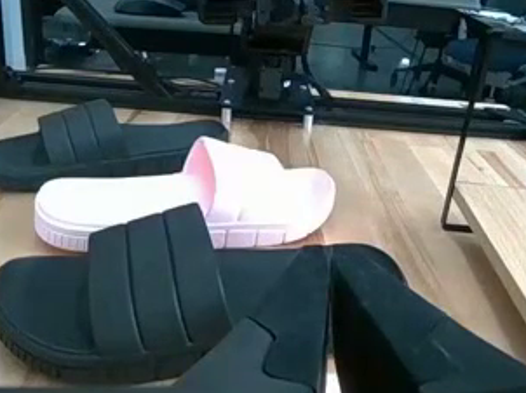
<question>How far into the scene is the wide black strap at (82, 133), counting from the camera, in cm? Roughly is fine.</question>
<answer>It's roughly 52 cm from the lens.</answer>
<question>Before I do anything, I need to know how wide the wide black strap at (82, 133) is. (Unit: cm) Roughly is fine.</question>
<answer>Somewhere near 7 cm.</answer>
